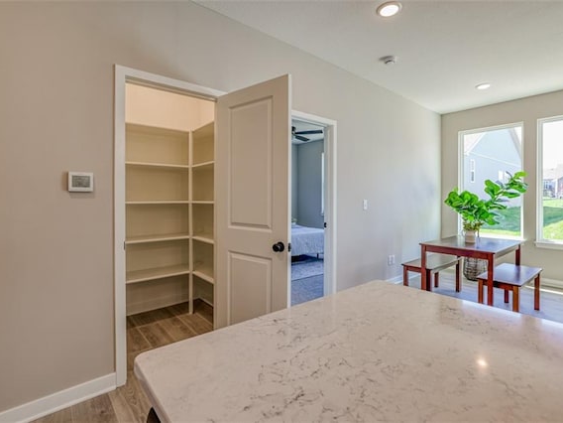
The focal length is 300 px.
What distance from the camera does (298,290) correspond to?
4010mm

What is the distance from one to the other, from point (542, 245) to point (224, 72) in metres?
4.71

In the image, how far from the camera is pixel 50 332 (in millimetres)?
1676

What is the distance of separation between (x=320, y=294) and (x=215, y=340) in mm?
3201

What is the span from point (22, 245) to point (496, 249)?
3901 mm

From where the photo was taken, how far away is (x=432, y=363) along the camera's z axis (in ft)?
2.23

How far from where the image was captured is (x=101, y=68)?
1.80m

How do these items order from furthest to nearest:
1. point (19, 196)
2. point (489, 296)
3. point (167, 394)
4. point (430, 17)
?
point (489, 296)
point (430, 17)
point (19, 196)
point (167, 394)

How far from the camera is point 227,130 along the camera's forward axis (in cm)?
225

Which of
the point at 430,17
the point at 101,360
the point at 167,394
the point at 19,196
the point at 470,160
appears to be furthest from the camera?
the point at 470,160

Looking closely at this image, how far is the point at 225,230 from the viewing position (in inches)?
90.9

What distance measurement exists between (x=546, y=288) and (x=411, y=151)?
2538mm

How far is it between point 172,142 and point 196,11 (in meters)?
1.54

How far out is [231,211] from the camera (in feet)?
7.44

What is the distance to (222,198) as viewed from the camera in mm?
2321

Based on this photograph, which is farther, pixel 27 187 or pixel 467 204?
pixel 467 204

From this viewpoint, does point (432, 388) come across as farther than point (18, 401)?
No

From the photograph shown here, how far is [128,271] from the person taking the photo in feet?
10.1

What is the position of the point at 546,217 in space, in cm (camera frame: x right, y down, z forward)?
(367, 9, 417)

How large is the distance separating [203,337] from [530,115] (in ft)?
17.4

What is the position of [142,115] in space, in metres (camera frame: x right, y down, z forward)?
(-1.52, -1.04, 3.19)

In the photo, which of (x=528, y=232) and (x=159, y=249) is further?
(x=528, y=232)

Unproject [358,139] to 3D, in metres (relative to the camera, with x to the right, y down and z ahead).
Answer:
(0.91, -0.85, 3.52)
